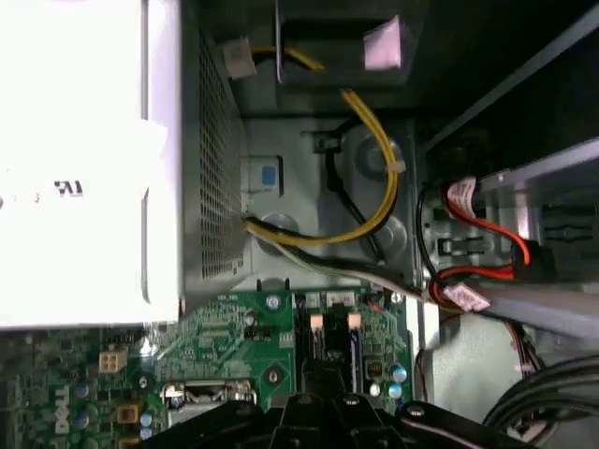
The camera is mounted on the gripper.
camera-nearest of the spot at pixel [408, 414] and the spot at pixel [62, 287]: the spot at pixel [62, 287]
range to the spot at pixel [424, 291]: 0.205 meters
farther one between the spot at pixel [270, 214] and the spot at pixel [87, 99]: the spot at pixel [270, 214]
viewer distance to the spot at pixel [157, 224]: 0.078 meters
